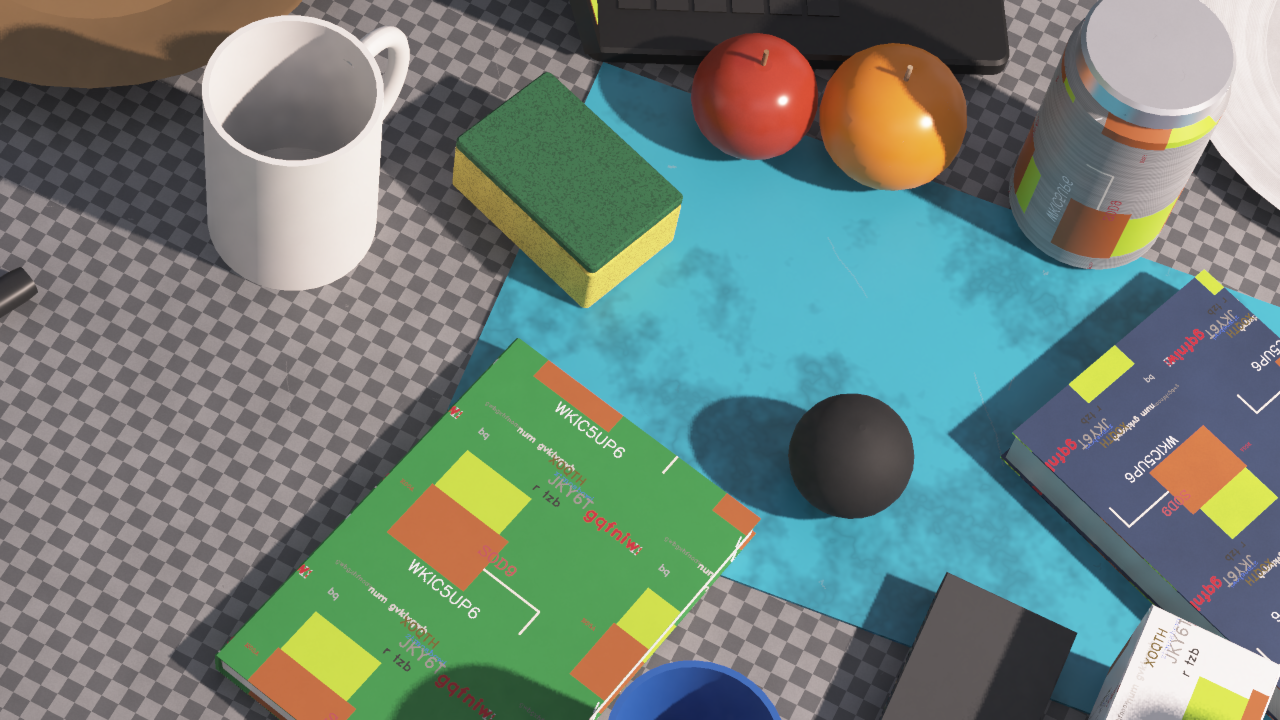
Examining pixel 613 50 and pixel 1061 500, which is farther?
pixel 613 50

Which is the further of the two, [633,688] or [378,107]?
[378,107]

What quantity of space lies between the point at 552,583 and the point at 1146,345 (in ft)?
1.00

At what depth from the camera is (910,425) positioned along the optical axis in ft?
4.37

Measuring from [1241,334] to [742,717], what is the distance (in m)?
0.33

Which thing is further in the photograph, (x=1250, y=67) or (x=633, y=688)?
(x=1250, y=67)

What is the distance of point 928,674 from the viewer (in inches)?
49.04

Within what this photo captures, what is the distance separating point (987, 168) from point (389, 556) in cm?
36.8

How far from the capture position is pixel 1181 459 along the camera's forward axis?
130.8 cm

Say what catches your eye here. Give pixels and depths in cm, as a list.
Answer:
- ball (851,456): 125.9 cm
- mug (289,116): 133.8 cm

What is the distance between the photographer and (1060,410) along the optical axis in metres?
1.31

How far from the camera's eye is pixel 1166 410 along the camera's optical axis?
132.0 cm

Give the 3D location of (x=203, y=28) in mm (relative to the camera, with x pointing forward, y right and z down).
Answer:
(1376, -211, -160)

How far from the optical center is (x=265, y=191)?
4.118 feet

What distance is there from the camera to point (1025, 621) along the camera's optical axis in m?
1.26

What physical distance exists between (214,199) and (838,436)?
0.30 metres

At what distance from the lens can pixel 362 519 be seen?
4.129 ft

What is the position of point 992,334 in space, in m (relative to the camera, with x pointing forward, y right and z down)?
(1.359, 0.168, -0.012)
